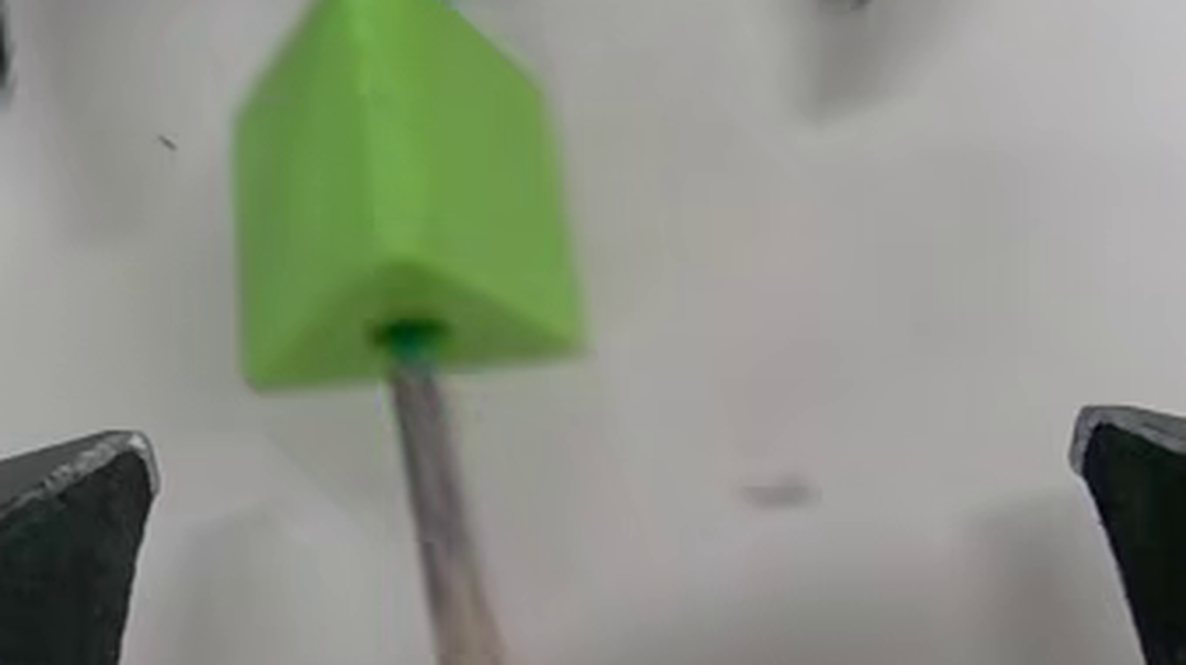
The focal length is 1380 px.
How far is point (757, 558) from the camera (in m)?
0.125
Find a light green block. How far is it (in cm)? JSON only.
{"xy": [397, 145], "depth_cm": 11.4}
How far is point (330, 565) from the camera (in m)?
0.128
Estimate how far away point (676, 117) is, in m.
0.142
